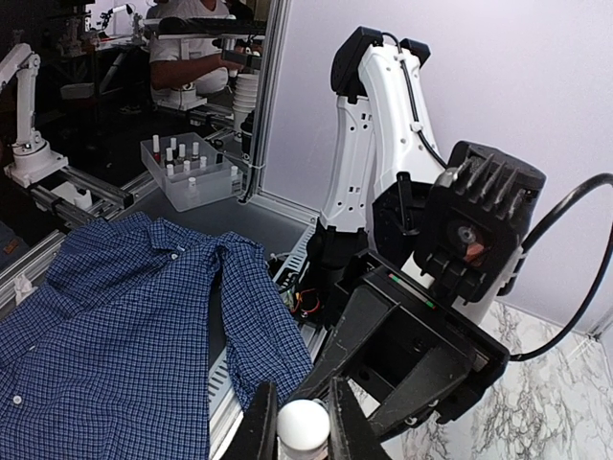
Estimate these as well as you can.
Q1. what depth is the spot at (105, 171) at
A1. 2.136 m.

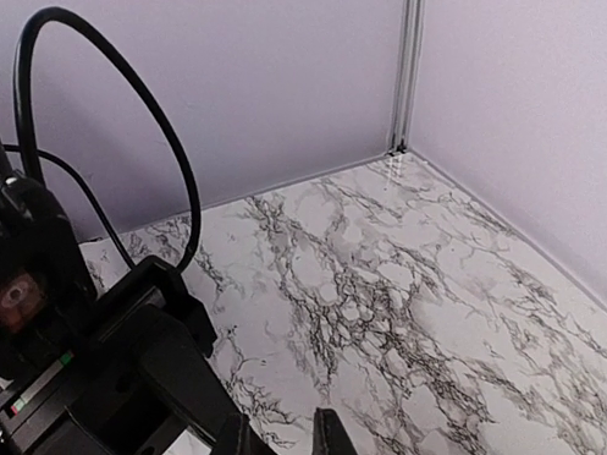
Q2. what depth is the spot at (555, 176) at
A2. 0.587 m.

